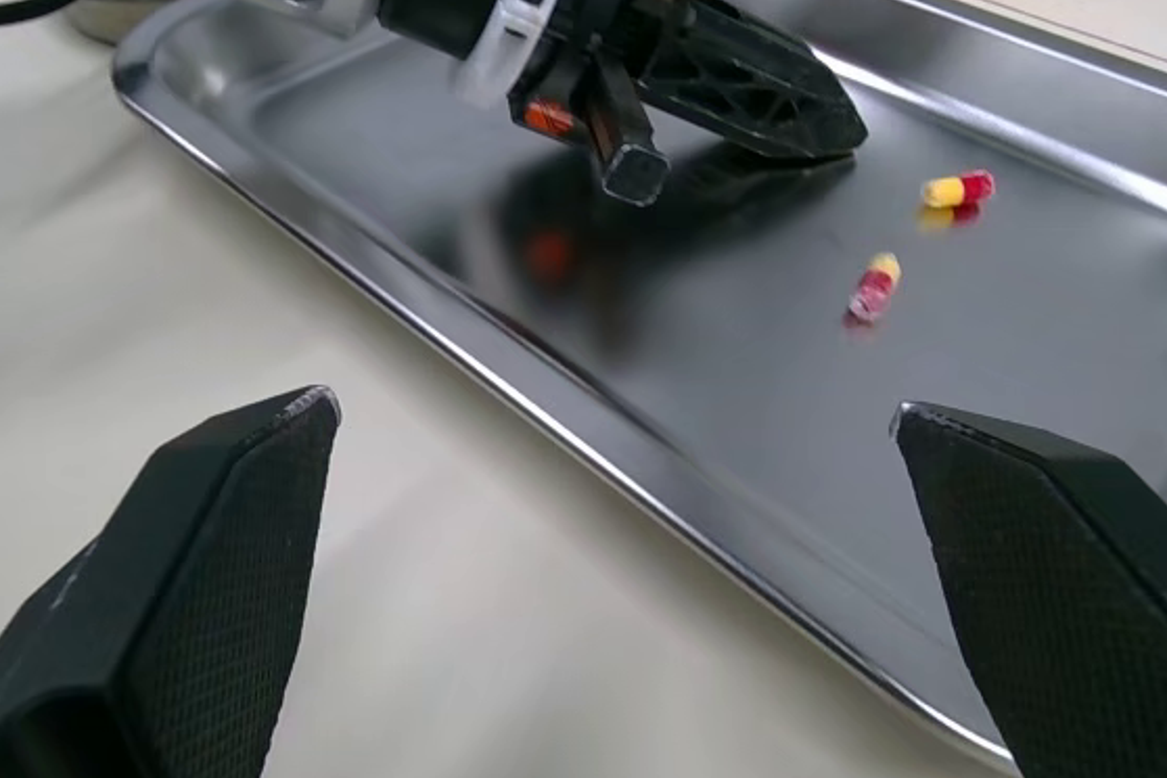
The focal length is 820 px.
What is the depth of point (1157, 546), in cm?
6.4
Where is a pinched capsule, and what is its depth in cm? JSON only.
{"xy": [879, 283], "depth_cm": 19.3}
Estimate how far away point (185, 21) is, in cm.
24.6
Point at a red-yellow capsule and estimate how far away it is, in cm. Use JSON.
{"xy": [967, 189], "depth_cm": 22.0}
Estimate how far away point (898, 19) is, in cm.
25.9
